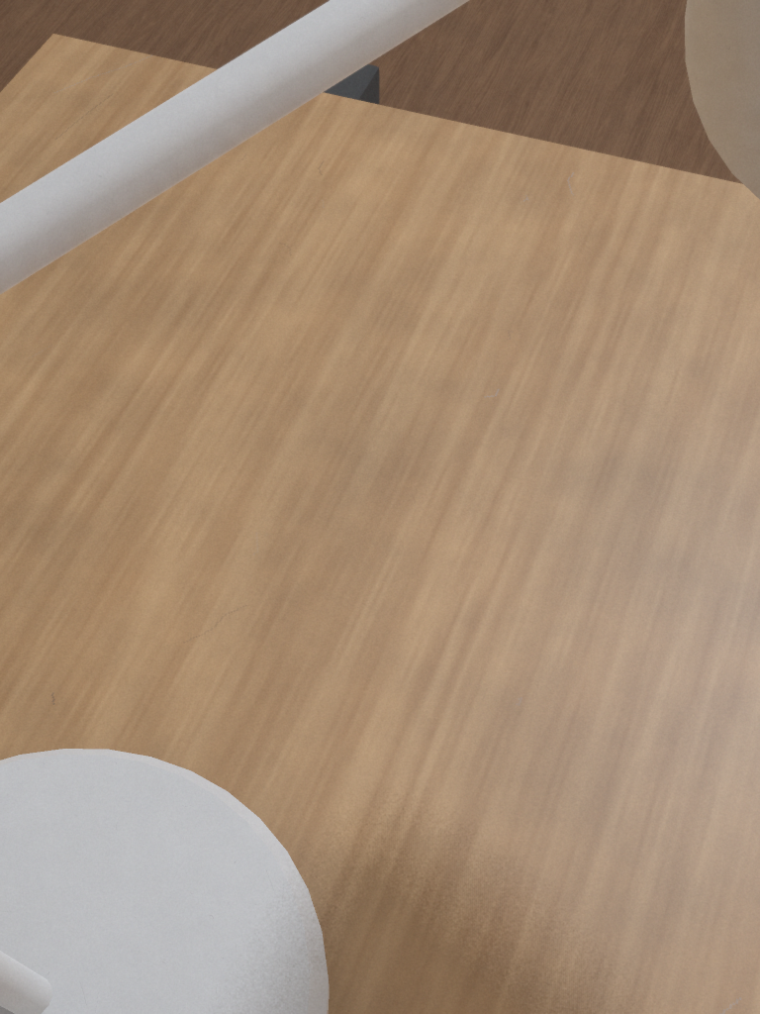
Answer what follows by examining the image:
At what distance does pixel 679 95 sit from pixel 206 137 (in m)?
1.86

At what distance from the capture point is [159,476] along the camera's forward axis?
55.8 cm

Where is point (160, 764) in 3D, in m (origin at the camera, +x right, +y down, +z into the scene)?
(-0.068, 0.080, 0.462)

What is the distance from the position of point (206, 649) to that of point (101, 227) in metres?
0.29

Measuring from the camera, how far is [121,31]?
2088 millimetres

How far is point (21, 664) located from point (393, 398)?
0.585ft

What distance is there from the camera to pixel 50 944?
16.66 inches

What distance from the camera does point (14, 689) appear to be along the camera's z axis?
49.9cm

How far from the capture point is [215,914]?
428 millimetres

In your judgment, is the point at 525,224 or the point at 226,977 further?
the point at 525,224

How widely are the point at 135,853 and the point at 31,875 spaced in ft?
0.10

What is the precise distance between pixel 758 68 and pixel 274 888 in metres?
0.26

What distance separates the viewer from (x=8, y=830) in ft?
1.46

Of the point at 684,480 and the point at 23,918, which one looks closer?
the point at 23,918

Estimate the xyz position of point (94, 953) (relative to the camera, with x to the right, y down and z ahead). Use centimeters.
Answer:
(-8.1, 12.7, 42.1)

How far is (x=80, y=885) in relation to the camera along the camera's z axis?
43.4 cm

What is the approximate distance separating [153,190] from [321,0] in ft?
6.60

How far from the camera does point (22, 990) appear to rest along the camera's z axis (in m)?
0.40

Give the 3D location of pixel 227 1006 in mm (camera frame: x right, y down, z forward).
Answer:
(-42, 139, 411)

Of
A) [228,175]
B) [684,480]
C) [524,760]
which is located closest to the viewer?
[524,760]

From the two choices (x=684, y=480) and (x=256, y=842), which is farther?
(x=684, y=480)

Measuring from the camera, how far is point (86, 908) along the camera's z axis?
16.93 inches

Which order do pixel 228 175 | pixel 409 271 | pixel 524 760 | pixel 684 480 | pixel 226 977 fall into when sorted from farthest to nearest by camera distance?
pixel 228 175 > pixel 409 271 > pixel 684 480 > pixel 524 760 > pixel 226 977
